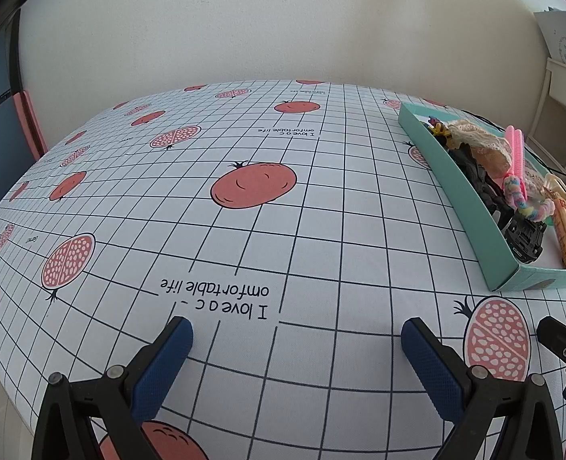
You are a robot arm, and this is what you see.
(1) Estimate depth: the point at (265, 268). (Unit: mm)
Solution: 135 mm
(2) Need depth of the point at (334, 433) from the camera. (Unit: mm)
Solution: 73 mm
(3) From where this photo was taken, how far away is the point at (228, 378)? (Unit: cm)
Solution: 9.3 cm
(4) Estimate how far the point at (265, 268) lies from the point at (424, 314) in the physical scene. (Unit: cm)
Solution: 9.0 cm
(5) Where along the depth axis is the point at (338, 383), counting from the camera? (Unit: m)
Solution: 0.089 m
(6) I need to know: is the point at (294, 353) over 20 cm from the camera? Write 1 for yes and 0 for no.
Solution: 0
